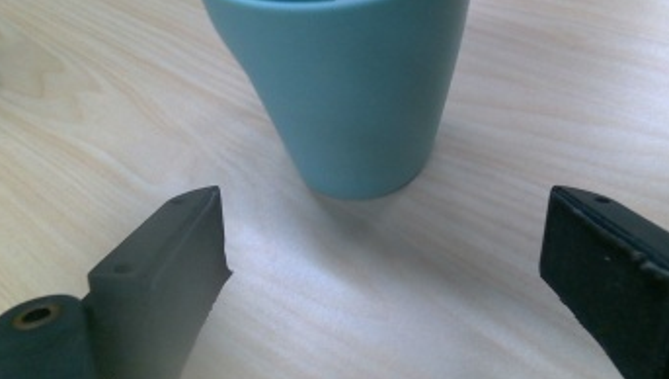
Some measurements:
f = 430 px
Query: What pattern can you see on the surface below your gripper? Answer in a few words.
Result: Light wood grain
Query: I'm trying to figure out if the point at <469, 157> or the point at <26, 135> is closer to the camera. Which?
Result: the point at <469, 157>
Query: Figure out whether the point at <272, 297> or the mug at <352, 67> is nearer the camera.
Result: the mug at <352, 67>
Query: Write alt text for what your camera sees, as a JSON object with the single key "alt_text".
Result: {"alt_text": "A teal cup-like container stands on a light wood-grain surface, with two dark gripper fingers open in the foreground."}
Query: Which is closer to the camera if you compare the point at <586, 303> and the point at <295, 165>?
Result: the point at <586, 303>
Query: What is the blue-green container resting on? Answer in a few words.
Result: A pale wood-look surface
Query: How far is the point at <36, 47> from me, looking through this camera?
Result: roughly 28.7 centimeters
